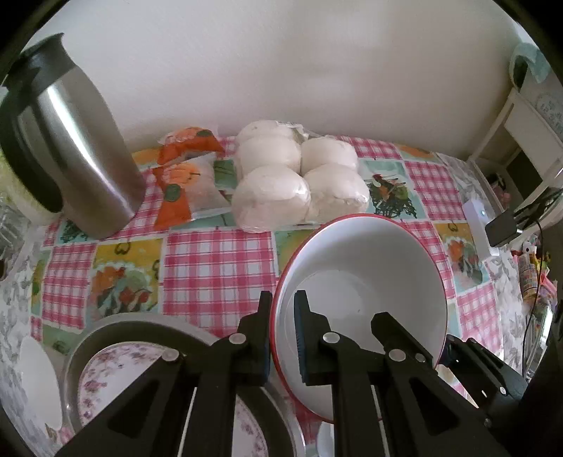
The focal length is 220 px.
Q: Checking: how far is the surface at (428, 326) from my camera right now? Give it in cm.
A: I'd say 11.1 cm.
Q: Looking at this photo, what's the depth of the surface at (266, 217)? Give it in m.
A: I'd say 0.210 m.
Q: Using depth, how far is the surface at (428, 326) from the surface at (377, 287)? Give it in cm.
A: It's about 4.8 cm.
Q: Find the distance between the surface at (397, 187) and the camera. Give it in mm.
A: 297 mm from the camera.
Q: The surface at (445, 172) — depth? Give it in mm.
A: The camera is 330 mm from the surface at (445, 172).
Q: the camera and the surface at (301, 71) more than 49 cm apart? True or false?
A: false
